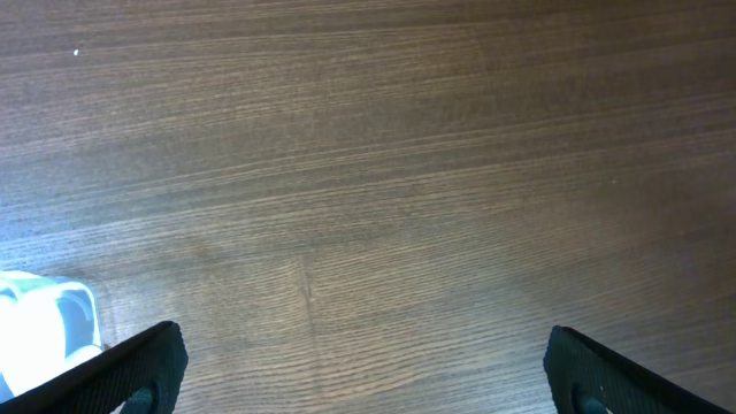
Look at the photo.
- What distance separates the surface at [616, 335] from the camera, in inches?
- ~10.7 inches
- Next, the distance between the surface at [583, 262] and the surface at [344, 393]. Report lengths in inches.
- ~7.8 inches
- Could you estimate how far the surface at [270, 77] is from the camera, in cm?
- ~27.9 centimeters
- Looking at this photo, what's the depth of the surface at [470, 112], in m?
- ~0.290 meters
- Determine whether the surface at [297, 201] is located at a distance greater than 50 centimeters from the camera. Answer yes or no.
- No
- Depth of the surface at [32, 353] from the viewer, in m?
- ~0.223 meters
